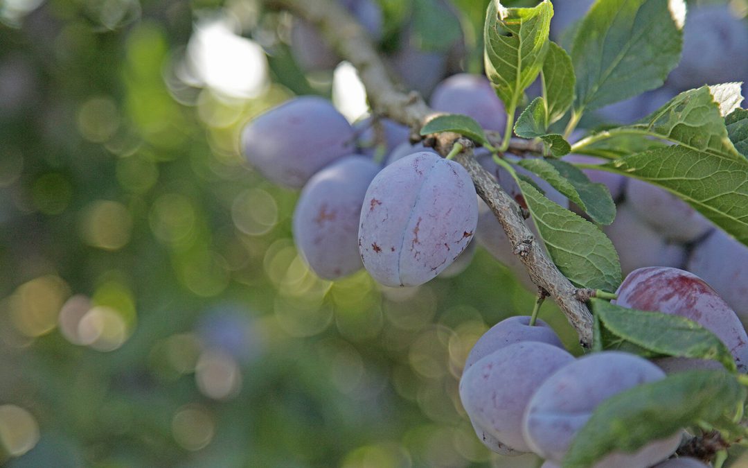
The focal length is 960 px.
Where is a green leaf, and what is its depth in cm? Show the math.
Location: (663, 333)
Edges: (591, 307), (734, 359)
Span in pixels = sqrt((734 - 591)^2 + (359 - 307)^2) = 152 px
Real span: about 4.3 cm
Distance from the camera = focal length * real span / span in pixels = 960 * 4.3 / 152 = 27.2 cm
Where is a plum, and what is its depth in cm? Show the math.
Location: (582, 401)
Edges: (524, 417), (663, 376)
Span in pixels = sqrt((663 - 524)^2 + (417 - 376)^2) = 145 px
Real span: about 4.0 cm
Distance from the camera = focal length * real span / span in pixels = 960 * 4.0 / 145 = 26.5 cm
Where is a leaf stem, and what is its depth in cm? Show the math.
Location: (508, 127)
Edges: (503, 152), (514, 102)
Span in pixels = sqrt((514 - 503)^2 + (152 - 102)^2) = 51 px
Real span: about 1.9 cm
Distance from the camera = focal length * real span / span in pixels = 960 * 1.9 / 51 = 35.8 cm
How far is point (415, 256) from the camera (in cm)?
31.3
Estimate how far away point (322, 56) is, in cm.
52.7
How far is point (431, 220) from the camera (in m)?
0.311
